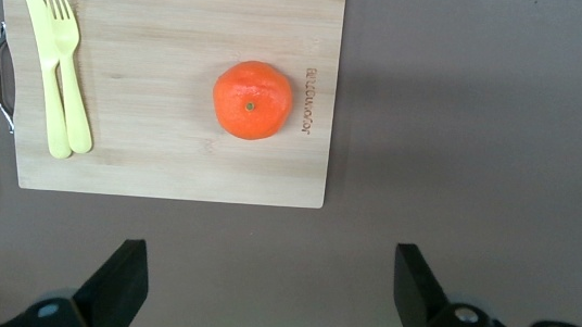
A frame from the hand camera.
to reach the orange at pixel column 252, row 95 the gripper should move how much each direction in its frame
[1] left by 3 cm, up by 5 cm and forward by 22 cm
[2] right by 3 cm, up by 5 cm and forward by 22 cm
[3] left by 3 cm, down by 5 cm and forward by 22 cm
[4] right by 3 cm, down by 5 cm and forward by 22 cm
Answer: 1
